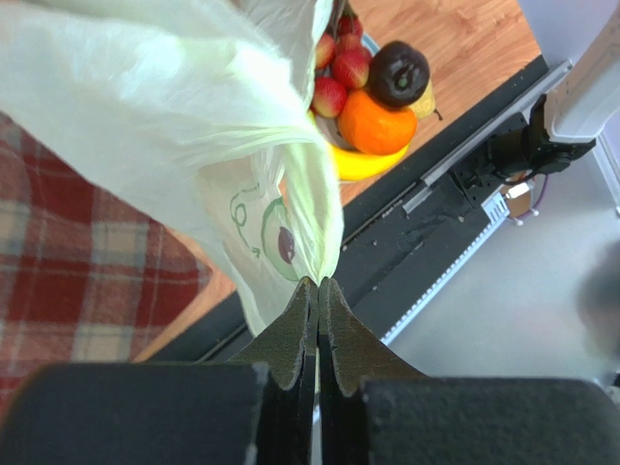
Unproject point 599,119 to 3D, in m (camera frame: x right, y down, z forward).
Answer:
(0.308, -0.120, 0.435)

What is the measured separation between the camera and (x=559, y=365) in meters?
0.65

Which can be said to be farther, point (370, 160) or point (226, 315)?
point (370, 160)

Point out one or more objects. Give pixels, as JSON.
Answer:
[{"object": "plastic bag", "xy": [144, 116]}]

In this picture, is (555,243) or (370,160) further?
(555,243)

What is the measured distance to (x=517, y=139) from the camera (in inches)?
22.38

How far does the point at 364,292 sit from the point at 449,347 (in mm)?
154

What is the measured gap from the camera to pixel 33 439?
3.1 centimetres

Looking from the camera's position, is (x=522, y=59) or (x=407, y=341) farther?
(x=522, y=59)

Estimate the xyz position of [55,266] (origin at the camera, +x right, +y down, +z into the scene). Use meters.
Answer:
(-0.207, 0.028, 0.344)

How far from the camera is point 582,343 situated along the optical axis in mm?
687

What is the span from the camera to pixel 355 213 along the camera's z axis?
1.693 feet

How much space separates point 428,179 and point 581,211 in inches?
14.13

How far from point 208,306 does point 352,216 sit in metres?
0.20

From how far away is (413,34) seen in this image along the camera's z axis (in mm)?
584

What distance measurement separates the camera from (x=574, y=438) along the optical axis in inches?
1.20

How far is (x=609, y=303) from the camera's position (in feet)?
2.41

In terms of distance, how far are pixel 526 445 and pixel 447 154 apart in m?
0.61
